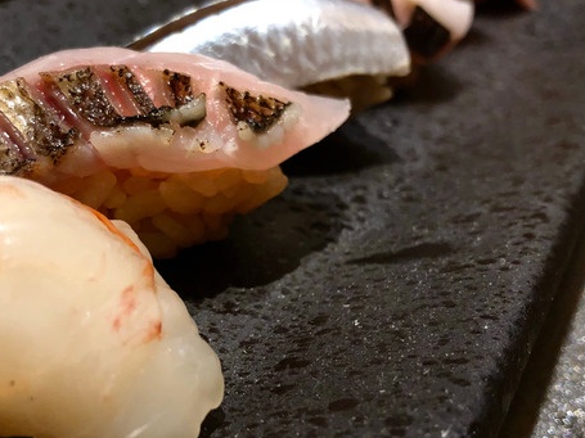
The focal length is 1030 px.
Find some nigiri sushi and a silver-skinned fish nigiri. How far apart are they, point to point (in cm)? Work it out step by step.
Nigiri sushi: pixel (118, 136), depth: about 15.7 cm
Silver-skinned fish nigiri: pixel (295, 41), depth: about 20.0 cm
Offset across the image: about 3.5 cm
Depth offset = 20.0 - 15.7 = 4.3 cm
Total distance = sqrt(offset across the image^2 + depth offset^2) = sqrt(3.5^2 + 4.3^2) = 5.5 cm
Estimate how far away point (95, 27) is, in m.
0.231
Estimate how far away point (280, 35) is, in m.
0.200
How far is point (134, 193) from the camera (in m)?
0.168
